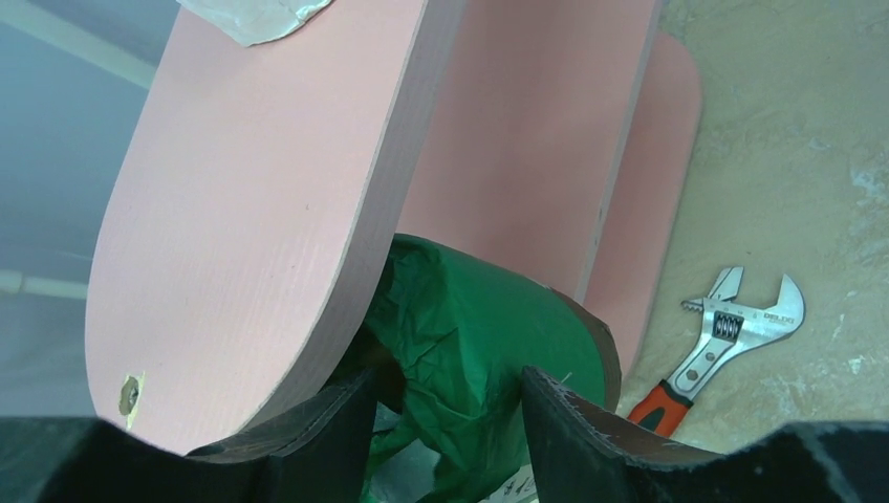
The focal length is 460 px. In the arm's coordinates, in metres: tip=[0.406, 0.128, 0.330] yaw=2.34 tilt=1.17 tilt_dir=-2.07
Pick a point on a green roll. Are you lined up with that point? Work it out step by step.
Green roll: pixel (472, 325)
Where the gripper would land if it went straight down: (445, 369)
Gap right in the image ~ 0.019 m
Gap up in the image ~ 0.011 m
Image right, in the arm's axes = (cos(yaw), sin(yaw)) = (cos(2.34), sin(2.34)) = (-0.696, 0.718)
Image up, in the arm's axes = (-sin(yaw), cos(yaw)) = (-0.718, -0.696)
Move = gap right * image right + gap up * image up = 0.019 * (-0.696, 0.718) + 0.011 * (-0.718, -0.696) = (-0.021, 0.006) m
New position = tip + move = (0.406, 0.128) + (-0.021, 0.006) = (0.385, 0.134) m
Length of the move = sqrt((-0.021)**2 + 0.006**2) = 0.022 m
Lined up (within 0.02 m)? 0.022 >= 0.02, so no
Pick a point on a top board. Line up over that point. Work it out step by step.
Top board: pixel (252, 210)
Where the gripper would land if it went straight down: (445, 369)
Gap right in the image ~ -0.040 m
Gap up in the image ~ 0.049 m
Image right, in the arm's axes = (cos(yaw), sin(yaw)) = (cos(2.34), sin(2.34)) = (-0.696, 0.718)
Image up, in the arm's axes = (-sin(yaw), cos(yaw)) = (-0.718, -0.696)
Move = gap right * image right + gap up * image up = -0.040 * (-0.696, 0.718) + 0.049 * (-0.718, -0.696) = (-0.007, -0.063) m
New position = tip + move = (0.406, 0.128) + (-0.007, -0.063) = (0.399, 0.065) m
Length of the move = sqrt((-0.007)**2 + (-0.063)**2) = 0.063 m
Lined up to begin with (within 0.02 m)? 0.063 >= 0.02, so no
